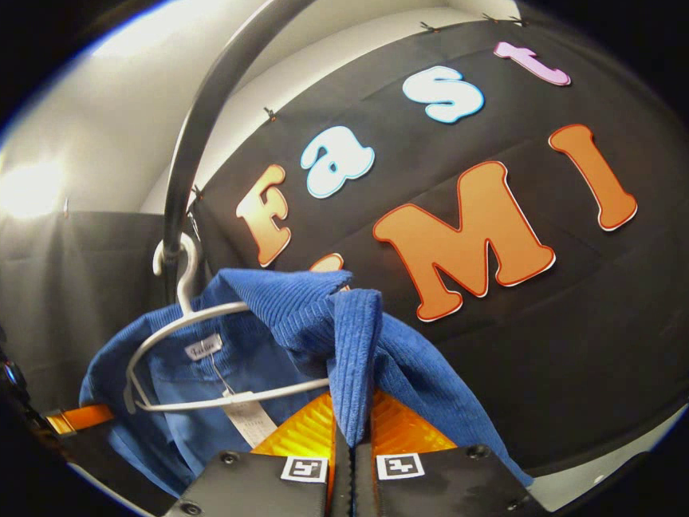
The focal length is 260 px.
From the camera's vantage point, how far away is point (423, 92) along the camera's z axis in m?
0.585

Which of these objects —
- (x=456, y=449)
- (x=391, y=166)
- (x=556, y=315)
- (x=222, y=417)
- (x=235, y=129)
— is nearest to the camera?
(x=456, y=449)

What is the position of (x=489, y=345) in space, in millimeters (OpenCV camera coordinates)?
(349, 230, 512)

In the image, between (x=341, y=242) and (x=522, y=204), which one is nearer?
(x=522, y=204)

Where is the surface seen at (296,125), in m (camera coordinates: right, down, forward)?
(-0.172, -0.542, 0.793)

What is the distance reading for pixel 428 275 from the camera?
1.908 ft

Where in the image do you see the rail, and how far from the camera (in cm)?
(210, 110), 9.3 cm

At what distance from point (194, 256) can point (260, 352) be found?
0.123m

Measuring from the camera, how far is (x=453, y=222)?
0.557 m

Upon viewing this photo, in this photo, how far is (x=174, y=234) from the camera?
18.9cm

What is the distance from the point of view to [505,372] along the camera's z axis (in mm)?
490

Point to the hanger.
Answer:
(210,357)

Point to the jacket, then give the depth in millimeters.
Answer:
(345, 333), 108 millimeters

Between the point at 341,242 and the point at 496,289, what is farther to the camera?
the point at 341,242

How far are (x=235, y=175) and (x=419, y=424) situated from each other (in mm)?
1009

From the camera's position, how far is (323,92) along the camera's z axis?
754 millimetres

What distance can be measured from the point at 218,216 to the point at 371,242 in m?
0.603

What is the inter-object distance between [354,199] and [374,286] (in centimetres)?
26.9

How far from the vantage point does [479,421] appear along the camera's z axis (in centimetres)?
12.1

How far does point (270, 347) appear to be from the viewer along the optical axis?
0.615ft
